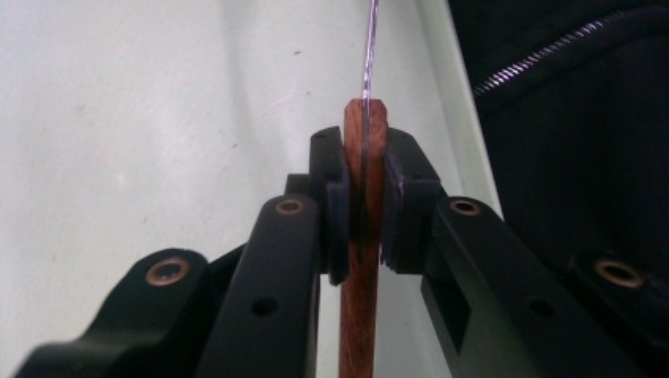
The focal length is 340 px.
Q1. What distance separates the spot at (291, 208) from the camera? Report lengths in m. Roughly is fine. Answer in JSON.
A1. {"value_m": 0.08}

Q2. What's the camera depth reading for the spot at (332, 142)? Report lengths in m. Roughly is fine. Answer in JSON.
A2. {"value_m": 0.11}

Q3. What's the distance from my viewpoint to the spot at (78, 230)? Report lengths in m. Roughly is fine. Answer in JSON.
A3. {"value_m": 0.15}

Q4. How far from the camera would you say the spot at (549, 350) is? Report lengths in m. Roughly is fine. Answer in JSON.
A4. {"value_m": 0.05}

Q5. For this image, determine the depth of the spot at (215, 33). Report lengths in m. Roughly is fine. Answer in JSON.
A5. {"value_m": 0.16}

